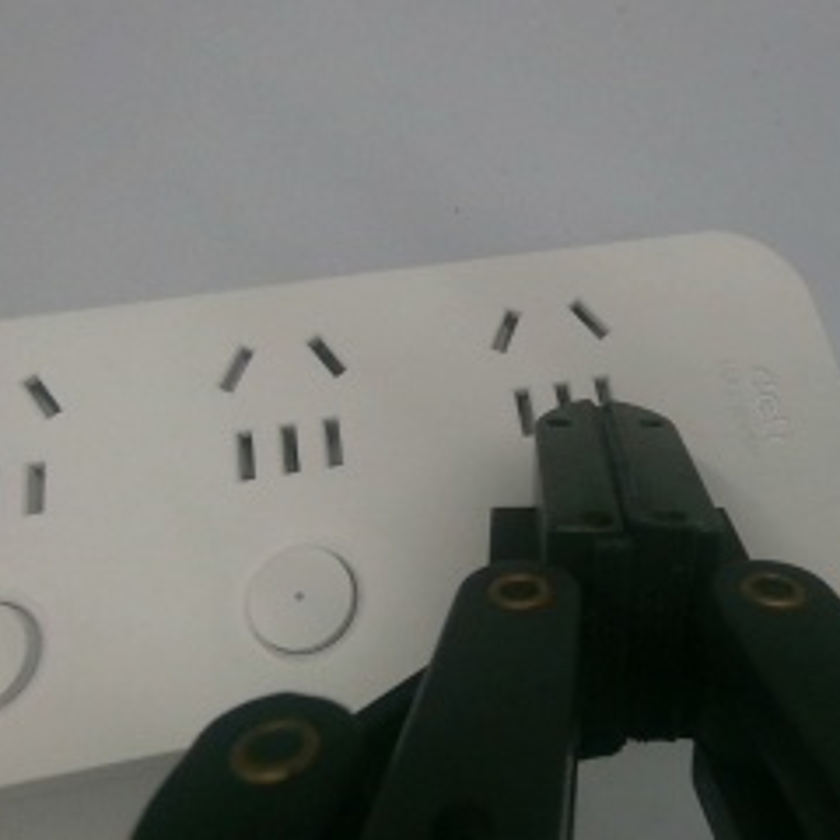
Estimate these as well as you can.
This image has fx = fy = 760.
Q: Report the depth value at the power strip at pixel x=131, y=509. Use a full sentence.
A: The distance from the camera to the power strip at pixel x=131, y=509 is 10.6 centimeters.
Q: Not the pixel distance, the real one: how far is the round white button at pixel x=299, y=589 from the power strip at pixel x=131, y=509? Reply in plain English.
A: Straight-line distance, the round white button at pixel x=299, y=589 to the power strip at pixel x=131, y=509: 2.7 centimeters.
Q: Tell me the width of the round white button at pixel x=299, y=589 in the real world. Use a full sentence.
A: From the image, the width of the round white button at pixel x=299, y=589 is estimated at 1.4 centimeters.
